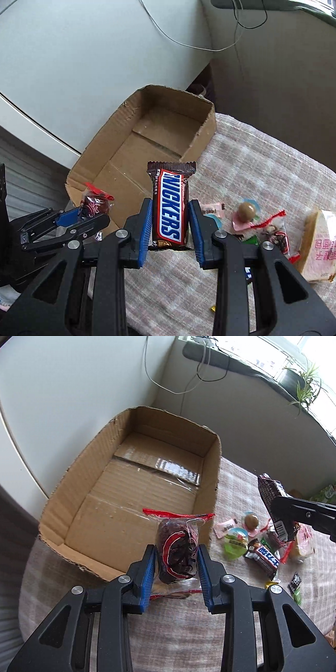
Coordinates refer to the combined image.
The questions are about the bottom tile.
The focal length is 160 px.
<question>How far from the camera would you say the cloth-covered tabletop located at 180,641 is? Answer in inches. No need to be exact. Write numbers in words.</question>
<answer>Six inches</answer>
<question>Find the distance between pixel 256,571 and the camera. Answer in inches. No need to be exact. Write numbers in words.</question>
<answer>Nine inches</answer>
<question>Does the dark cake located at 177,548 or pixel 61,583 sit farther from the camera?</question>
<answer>Pixel 61,583</answer>
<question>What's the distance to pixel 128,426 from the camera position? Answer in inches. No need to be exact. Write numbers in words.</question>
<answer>Ten inches</answer>
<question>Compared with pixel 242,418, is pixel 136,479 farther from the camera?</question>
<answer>No</answer>
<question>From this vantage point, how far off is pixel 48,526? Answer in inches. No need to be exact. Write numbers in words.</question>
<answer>Five inches</answer>
